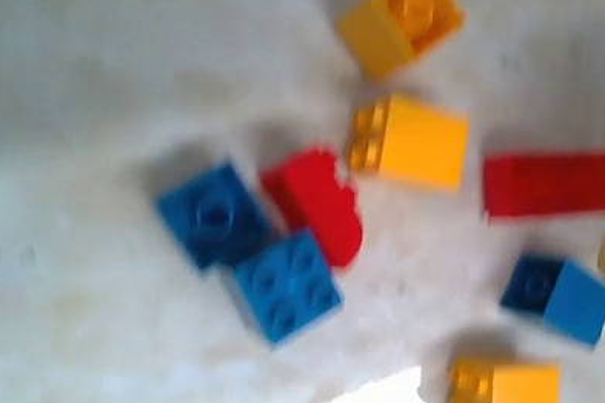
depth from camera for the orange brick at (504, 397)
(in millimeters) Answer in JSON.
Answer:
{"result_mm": 268}
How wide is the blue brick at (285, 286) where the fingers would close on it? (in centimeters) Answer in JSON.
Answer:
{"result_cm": 3.3}
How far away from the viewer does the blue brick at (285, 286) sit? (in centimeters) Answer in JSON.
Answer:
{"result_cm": 21.8}
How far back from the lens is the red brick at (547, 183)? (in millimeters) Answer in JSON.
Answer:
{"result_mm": 291}
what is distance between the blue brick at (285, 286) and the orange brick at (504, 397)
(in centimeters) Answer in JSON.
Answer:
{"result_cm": 11.5}
